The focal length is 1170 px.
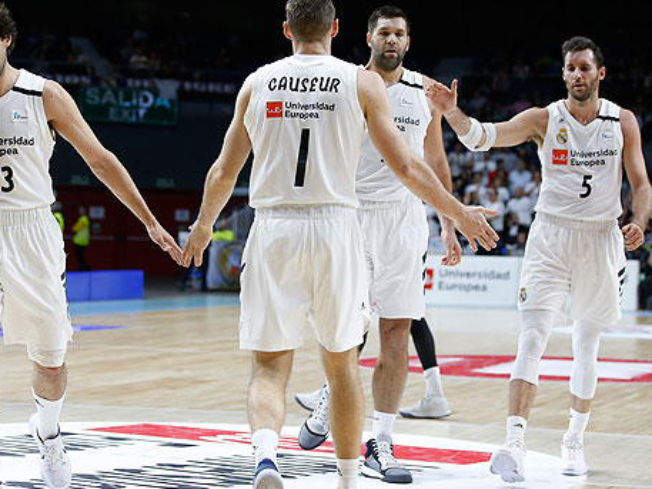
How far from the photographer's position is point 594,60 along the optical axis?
6.42m

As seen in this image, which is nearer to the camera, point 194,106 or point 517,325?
point 517,325

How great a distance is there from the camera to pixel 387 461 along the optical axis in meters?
5.96

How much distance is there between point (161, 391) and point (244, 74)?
22.2 metres

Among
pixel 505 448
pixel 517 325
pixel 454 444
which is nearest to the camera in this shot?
pixel 505 448

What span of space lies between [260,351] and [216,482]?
1172 millimetres

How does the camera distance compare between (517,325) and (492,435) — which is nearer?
(492,435)

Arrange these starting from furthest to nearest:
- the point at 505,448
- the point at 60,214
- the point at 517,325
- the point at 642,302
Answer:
the point at 60,214, the point at 642,302, the point at 517,325, the point at 505,448

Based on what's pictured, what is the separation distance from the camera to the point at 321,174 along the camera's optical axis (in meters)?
4.64

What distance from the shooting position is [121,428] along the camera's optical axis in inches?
285

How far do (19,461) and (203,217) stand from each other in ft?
7.00

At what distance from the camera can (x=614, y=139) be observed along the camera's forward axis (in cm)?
645

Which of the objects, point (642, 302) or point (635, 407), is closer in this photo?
point (635, 407)

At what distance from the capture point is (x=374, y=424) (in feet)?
20.3

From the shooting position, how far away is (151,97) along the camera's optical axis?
96.9 ft

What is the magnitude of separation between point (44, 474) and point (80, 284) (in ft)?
51.8

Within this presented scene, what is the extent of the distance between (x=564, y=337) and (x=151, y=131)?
1684 cm

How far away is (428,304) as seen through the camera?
72.4 feet

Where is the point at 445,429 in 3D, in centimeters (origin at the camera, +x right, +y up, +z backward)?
(78, -120, -766)

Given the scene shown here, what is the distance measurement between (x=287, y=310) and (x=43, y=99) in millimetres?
1626

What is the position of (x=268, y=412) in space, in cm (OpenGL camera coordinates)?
(-22, -65, -455)

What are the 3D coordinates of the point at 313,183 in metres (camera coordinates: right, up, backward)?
(-0.05, 0.24, -4.64)

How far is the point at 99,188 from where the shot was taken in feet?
101
